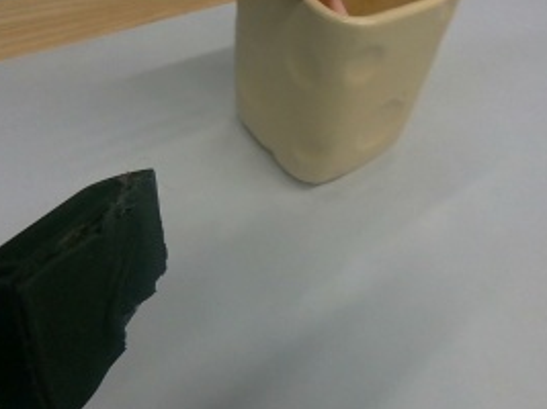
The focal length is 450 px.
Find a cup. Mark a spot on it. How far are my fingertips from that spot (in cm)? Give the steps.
Where the fingertips would meet: pixel (377, 201), depth ≈ 11.4 cm
Cup: pixel (341, 80), depth ≈ 18.4 cm
Ahead = object depth − fingertip depth = 18.4 − 11.4 = 7.0 cm
Right of the fingertips ≈ -0.9 cm
Down from the fingertips ≈ -4.5 cm
Distance = √(ahead² + right² + down²) = √(7.0² + (-0.9)² + (-4.5)²) = 8.4 cm
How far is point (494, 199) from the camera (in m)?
0.270
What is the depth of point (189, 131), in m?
0.258
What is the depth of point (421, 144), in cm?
28.8
